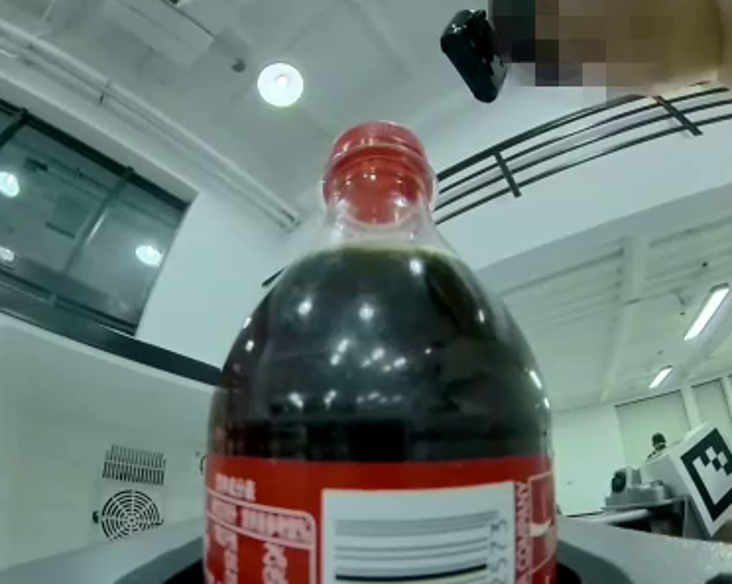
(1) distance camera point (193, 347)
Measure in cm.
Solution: 294.5
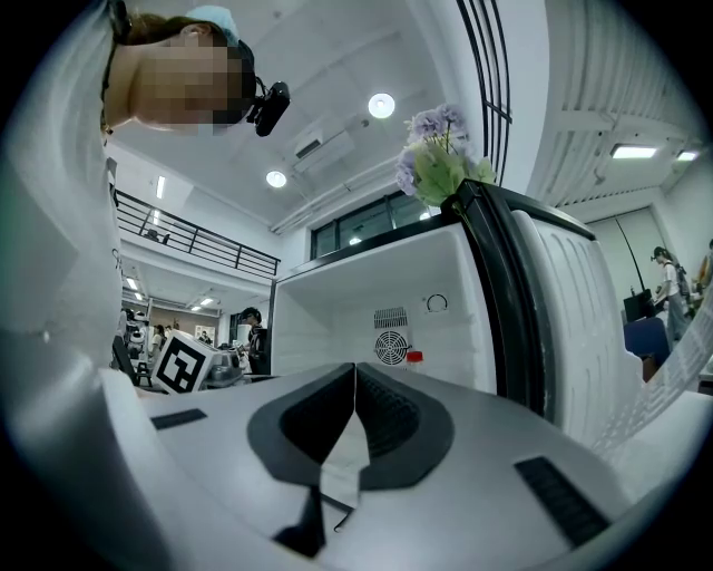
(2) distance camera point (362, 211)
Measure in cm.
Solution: 448.7
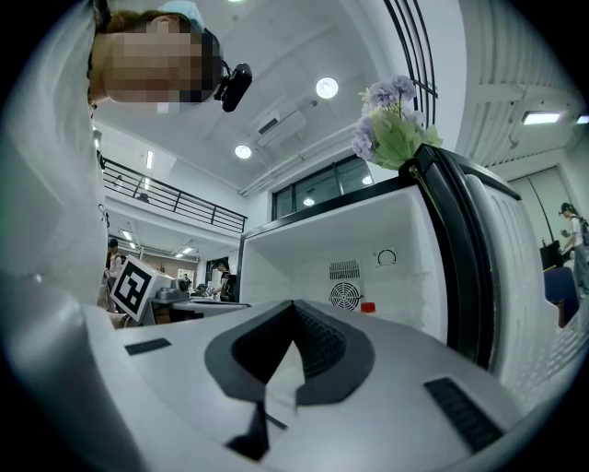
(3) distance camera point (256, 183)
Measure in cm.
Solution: 518.5
